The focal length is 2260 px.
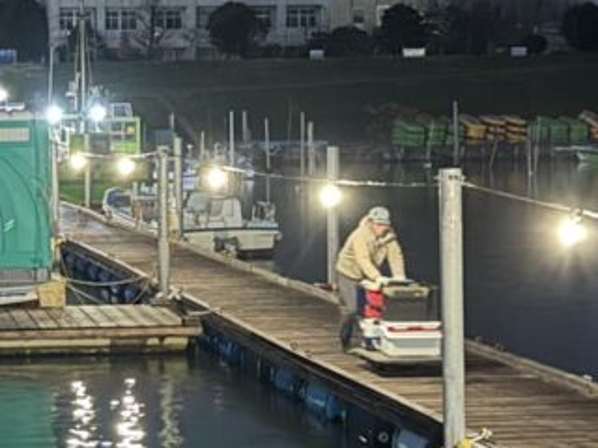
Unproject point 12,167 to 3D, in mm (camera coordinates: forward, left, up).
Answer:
(34164, 4318, 857)

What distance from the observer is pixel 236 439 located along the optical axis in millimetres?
25790

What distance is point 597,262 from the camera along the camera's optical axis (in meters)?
52.9

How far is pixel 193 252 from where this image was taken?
4327 cm

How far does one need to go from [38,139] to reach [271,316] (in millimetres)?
5138

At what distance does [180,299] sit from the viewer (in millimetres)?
34409

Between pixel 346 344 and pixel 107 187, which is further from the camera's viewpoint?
pixel 107 187

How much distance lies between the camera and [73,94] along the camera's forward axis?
75.6 metres

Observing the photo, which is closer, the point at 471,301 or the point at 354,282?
the point at 354,282

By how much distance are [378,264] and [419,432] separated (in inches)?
145

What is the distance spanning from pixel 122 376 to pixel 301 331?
261 cm

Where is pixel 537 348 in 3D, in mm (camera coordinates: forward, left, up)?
(36648, -3863, -2014)

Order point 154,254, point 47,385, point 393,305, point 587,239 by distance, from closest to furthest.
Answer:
point 393,305
point 47,385
point 154,254
point 587,239

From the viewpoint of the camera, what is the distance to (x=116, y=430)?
86.7 feet

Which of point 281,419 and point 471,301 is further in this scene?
point 471,301

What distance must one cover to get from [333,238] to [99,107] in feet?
117

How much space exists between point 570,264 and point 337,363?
1093 inches

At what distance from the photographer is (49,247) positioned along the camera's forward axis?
113 feet

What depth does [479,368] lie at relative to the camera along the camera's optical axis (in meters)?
24.9

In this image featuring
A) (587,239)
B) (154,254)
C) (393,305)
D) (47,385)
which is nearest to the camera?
(393,305)

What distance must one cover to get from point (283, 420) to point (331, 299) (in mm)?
6336

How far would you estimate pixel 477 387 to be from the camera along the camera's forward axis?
76.7 ft

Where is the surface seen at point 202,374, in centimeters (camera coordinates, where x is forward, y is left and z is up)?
(3063, 130, -204)
